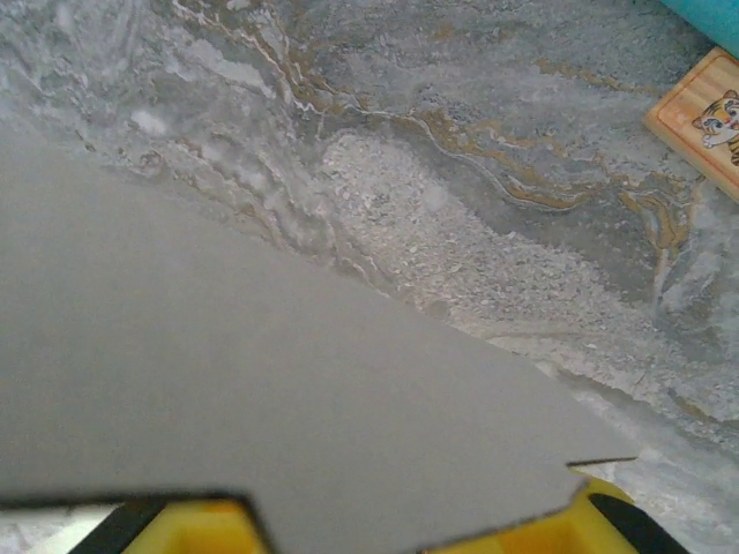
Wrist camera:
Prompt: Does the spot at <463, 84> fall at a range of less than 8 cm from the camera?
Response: No

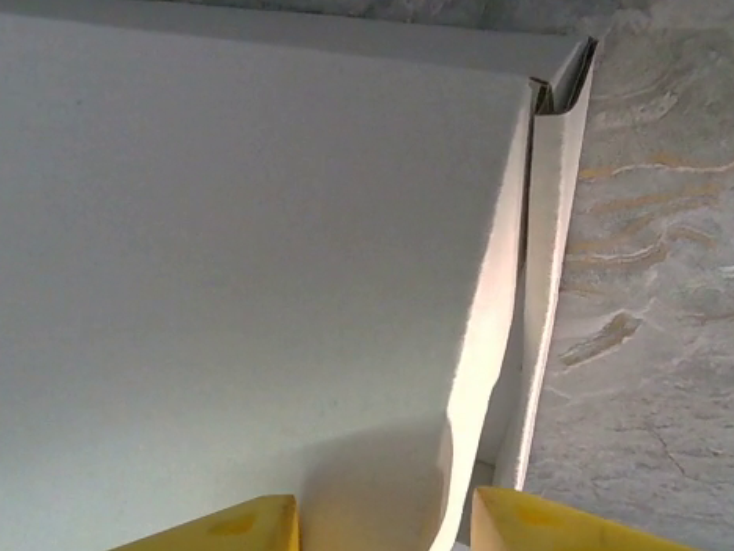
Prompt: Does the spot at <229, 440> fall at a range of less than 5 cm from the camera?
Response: No

